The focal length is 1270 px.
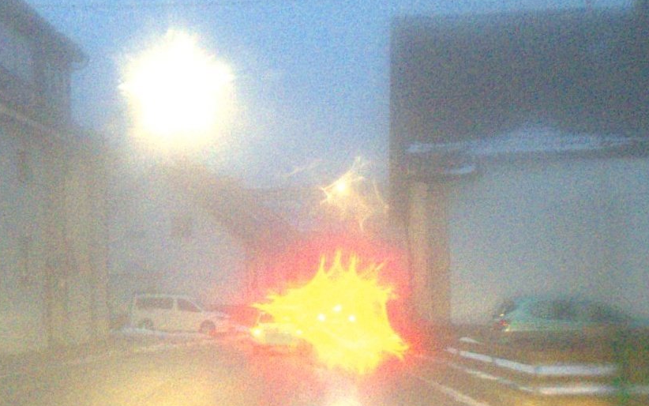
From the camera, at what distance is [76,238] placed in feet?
130

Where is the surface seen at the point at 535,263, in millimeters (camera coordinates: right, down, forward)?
(5038, 1403, 31548)

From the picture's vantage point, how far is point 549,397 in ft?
45.7

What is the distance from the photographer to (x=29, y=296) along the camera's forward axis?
33070mm

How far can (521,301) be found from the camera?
26947mm

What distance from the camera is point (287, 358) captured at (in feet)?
123

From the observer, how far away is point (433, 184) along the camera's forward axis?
104ft

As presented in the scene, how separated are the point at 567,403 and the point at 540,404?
28 cm

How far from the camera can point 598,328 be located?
24.8 m

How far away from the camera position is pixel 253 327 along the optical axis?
37.8 m

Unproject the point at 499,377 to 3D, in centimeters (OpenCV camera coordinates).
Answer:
(221, 212, 1654)

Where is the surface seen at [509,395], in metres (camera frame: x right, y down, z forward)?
(2.18, 2.18, 15.40)

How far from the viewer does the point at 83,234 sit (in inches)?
1616

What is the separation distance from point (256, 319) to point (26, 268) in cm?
729
